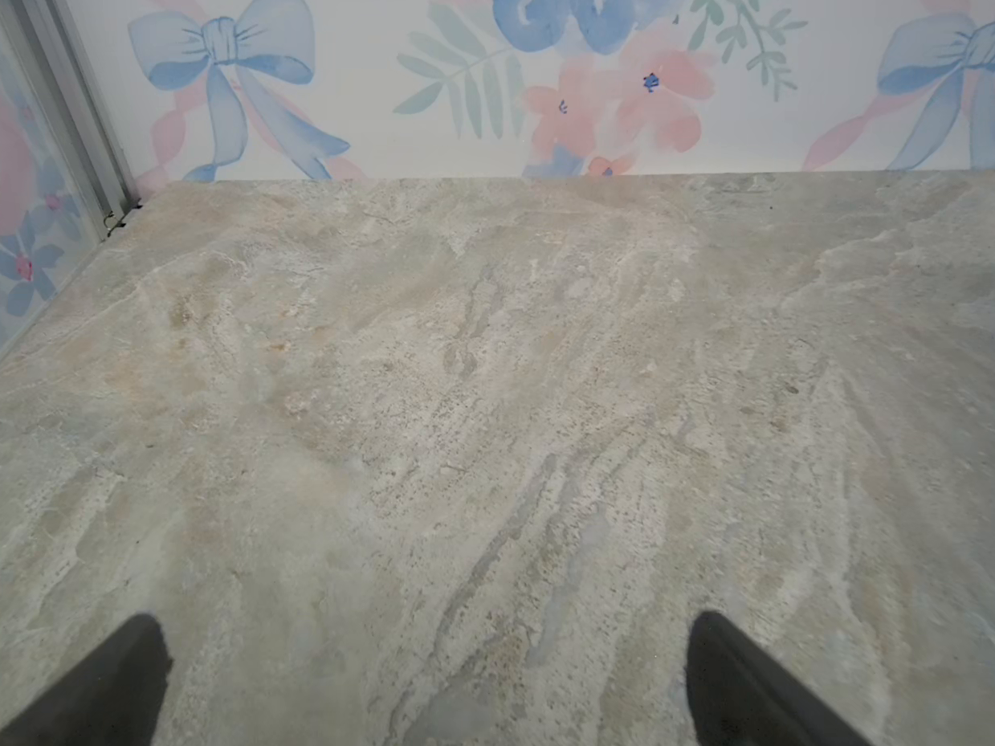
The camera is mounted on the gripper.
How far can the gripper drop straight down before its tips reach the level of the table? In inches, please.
3.5

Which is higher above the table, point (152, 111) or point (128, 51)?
point (128, 51)

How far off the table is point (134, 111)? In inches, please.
1.9

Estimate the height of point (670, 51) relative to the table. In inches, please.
2.9

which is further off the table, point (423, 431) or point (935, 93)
point (935, 93)

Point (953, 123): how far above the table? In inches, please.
0.7

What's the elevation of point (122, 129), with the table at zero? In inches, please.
1.4

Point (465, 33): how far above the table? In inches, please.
3.6

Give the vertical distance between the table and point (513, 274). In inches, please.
0.0

